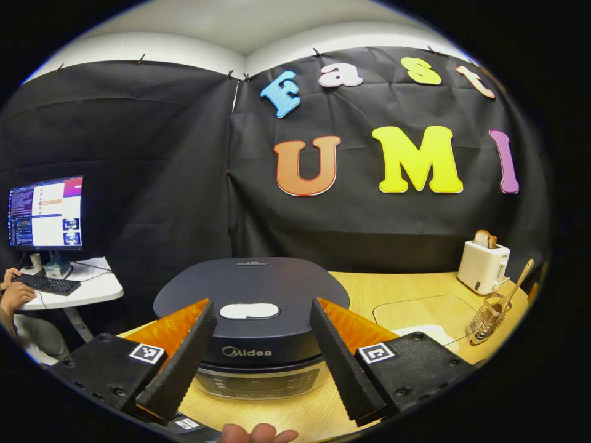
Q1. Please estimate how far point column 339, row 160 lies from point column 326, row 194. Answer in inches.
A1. Roughly 6.4 in.

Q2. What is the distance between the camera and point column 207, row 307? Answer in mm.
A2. It's about 126 mm away.

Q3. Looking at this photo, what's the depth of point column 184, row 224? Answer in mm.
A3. Approximately 822 mm.

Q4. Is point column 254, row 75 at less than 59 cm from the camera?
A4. no

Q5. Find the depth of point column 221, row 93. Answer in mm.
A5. Close to 871 mm.

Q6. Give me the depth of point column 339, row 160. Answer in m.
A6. 0.733 m.

